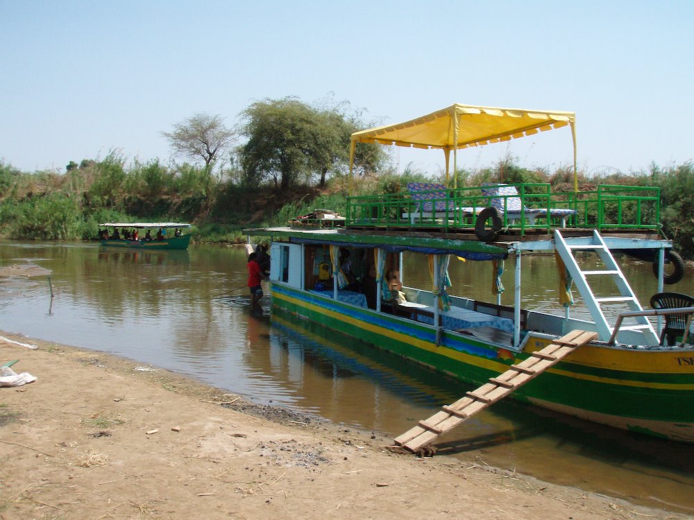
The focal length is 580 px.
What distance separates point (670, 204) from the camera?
2994 centimetres

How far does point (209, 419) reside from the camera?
23.3 feet

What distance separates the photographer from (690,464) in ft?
22.1

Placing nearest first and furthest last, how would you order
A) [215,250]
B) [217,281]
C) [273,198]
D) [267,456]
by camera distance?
[267,456], [217,281], [215,250], [273,198]

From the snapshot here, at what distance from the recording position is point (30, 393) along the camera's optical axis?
299 inches

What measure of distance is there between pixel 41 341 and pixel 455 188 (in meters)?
9.38

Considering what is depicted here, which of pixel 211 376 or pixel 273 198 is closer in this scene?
pixel 211 376

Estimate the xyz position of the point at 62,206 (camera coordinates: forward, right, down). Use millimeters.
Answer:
(48250, -23820, -4508)

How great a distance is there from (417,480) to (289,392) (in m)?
4.27

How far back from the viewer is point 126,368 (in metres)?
10.4

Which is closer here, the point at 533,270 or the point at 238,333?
the point at 238,333

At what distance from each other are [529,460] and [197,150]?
60359 millimetres

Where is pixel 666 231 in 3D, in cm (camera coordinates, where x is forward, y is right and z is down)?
(2880, 1599, -144)

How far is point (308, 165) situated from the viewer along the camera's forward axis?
152 ft

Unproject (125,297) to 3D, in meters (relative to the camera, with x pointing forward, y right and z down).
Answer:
(19.11, -7.34, 1.23)

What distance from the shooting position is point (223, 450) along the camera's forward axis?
20.1 ft

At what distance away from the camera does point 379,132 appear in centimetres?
1274

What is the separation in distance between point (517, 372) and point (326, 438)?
257 centimetres

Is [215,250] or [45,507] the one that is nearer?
[45,507]

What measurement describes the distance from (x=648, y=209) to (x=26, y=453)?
97.4 feet

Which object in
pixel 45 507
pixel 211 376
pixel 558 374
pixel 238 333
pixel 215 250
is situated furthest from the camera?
pixel 215 250

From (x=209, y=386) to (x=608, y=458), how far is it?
6.06 meters

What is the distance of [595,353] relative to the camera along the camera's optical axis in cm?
732
